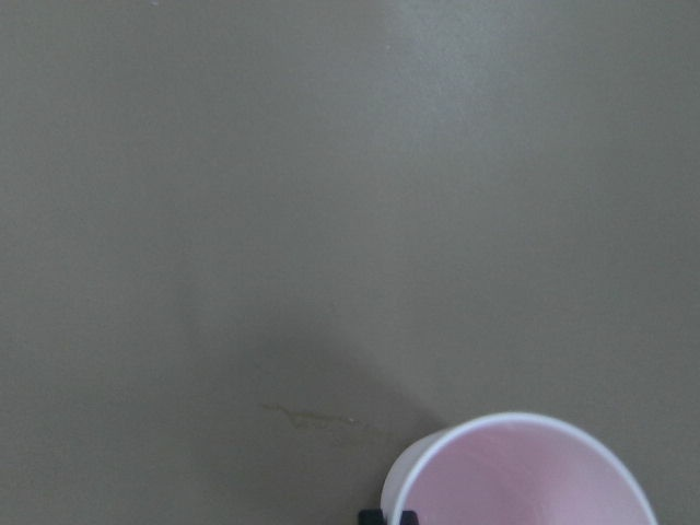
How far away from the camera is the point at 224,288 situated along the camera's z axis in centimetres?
22.4

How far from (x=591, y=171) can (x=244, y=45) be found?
0.189 m

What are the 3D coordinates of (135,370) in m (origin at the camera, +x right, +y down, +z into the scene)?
(-0.089, 0.043, 0.211)

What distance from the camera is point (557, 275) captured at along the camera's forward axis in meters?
0.250

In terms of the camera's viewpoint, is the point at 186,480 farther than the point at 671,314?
No

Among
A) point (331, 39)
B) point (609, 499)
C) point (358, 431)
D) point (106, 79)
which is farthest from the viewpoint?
point (331, 39)

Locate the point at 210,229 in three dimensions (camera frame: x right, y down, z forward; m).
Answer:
(-0.063, -0.016, 0.229)

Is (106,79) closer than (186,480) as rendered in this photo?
No

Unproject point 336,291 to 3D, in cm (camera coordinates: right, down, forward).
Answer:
(-0.6, 1.2, 23.1)

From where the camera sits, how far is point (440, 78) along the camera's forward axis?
266 mm

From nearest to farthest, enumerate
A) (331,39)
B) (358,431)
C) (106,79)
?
1. (358,431)
2. (106,79)
3. (331,39)

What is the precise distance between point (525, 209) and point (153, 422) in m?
0.198

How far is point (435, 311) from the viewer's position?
0.774ft

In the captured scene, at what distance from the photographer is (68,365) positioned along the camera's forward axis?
20.7 centimetres

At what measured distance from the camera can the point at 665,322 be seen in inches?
9.95

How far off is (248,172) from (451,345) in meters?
0.123

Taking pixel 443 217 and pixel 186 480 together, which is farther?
pixel 443 217

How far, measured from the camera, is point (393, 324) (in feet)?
0.760

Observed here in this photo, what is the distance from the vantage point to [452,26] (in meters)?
0.275

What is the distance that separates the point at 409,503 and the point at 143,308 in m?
0.139

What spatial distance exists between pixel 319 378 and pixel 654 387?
16.1 cm

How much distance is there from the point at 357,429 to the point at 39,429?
0.417ft

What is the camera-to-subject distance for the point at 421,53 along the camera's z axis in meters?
0.268
